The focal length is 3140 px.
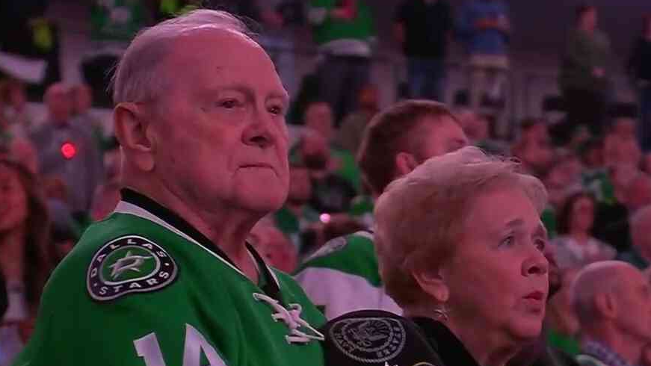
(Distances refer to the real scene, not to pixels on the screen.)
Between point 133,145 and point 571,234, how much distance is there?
42.2 ft

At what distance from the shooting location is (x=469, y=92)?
85.5 ft

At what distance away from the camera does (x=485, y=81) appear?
86.3 ft

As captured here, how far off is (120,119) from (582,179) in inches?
698

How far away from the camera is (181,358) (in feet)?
15.1

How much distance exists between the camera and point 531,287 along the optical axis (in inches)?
248

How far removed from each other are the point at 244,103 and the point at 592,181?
17.5 metres

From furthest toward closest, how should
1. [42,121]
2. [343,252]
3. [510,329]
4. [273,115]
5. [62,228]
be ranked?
[42,121]
[62,228]
[343,252]
[510,329]
[273,115]

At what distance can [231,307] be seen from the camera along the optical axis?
4.93 metres

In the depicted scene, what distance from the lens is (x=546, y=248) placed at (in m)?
7.84

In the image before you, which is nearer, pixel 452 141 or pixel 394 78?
pixel 452 141

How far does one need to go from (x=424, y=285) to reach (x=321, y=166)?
12.6 meters

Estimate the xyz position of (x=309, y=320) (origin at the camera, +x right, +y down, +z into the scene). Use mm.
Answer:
(-29, 240, 5488)

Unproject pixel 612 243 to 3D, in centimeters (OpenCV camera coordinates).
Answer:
(182, 39, 1994)

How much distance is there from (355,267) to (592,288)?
2.45 metres

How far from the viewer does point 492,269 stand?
20.7 feet

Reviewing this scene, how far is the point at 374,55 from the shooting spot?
24.2 m

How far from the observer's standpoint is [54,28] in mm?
21770

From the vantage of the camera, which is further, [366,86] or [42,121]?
[366,86]

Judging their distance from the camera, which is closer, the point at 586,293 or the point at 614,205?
the point at 586,293

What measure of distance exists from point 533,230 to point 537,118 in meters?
19.4

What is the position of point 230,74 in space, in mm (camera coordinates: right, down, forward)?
(-154, -177, 5113)

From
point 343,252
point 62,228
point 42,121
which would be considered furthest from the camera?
point 42,121
